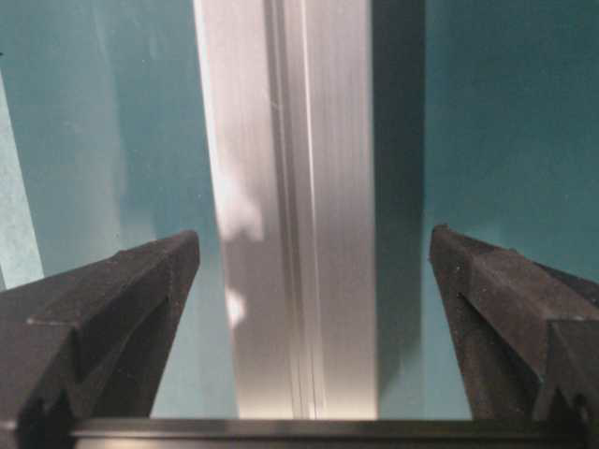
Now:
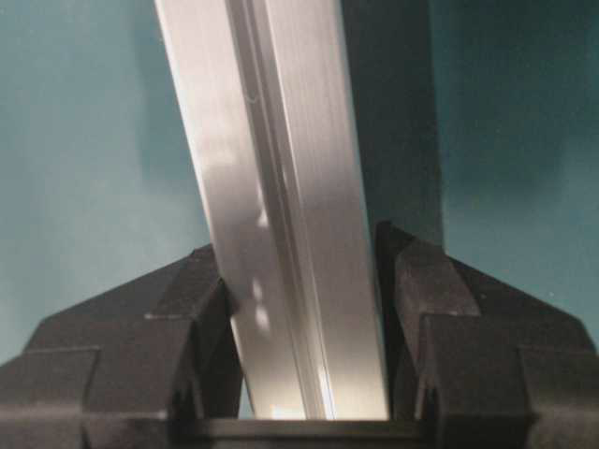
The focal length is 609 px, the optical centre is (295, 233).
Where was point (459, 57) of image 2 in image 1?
hidden
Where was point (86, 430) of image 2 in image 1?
out of view
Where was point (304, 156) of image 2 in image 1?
moved
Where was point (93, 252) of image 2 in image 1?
out of view
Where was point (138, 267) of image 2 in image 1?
out of view
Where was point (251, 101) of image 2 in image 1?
moved
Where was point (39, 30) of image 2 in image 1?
out of view
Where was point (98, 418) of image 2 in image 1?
out of view
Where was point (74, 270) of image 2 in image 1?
out of view
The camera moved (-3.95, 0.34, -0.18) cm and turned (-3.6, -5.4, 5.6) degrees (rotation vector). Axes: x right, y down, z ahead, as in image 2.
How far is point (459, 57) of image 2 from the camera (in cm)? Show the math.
Same point in image 1: hidden, so can't triangulate
Estimated depth ≈ 15.9 cm
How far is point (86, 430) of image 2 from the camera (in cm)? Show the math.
Same point in image 1: out of view, so can't triangulate
Estimated depth ≈ 7.4 cm
